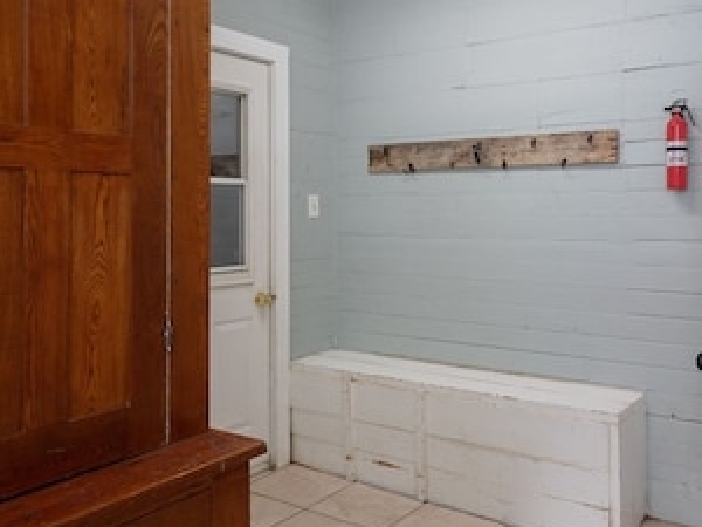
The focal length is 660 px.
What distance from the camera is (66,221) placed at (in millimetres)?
1346

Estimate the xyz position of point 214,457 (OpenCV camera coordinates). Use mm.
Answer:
(-276, 403, 1482)

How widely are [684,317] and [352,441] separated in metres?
1.75

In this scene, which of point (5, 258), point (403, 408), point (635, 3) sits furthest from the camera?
point (403, 408)

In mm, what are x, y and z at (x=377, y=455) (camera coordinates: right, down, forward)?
(157, 948, 3398)

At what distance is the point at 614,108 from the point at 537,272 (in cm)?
87

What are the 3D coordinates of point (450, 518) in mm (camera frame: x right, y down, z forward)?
(469, 1146, 3055)

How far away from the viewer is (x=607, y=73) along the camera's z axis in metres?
2.90

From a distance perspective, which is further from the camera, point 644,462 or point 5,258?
point 644,462

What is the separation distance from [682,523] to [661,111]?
5.98 feet

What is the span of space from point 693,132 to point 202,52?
2147 millimetres

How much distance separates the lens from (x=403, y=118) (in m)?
3.64

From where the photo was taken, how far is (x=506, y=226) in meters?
3.29

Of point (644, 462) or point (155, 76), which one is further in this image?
point (644, 462)

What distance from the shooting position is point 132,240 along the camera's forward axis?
144 cm

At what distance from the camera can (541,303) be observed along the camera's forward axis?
319 centimetres

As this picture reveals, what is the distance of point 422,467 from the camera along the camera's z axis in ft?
10.6

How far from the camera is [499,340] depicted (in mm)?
3346

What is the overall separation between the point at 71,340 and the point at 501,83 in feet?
8.27

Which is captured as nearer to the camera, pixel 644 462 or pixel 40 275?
pixel 40 275

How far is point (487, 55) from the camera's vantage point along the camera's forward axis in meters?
3.28

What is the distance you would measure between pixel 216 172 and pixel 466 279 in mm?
1399

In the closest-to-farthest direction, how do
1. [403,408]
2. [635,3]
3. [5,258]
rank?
[5,258] < [635,3] < [403,408]
